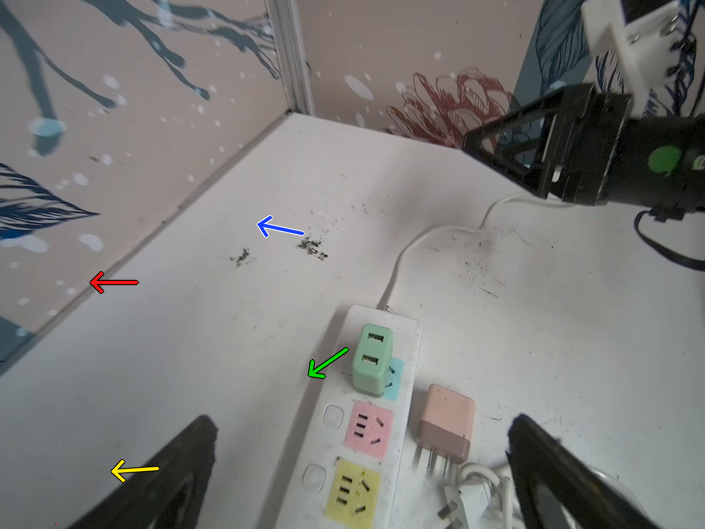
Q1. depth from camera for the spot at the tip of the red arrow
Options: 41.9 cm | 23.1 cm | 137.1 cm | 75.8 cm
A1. 41.9 cm

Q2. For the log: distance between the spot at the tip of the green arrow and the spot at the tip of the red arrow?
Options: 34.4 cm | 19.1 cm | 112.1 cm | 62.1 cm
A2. 34.4 cm

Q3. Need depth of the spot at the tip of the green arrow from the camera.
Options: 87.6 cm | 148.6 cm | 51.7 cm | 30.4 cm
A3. 30.4 cm

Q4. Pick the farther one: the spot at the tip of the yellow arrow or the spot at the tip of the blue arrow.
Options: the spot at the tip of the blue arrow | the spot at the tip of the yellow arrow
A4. the spot at the tip of the blue arrow

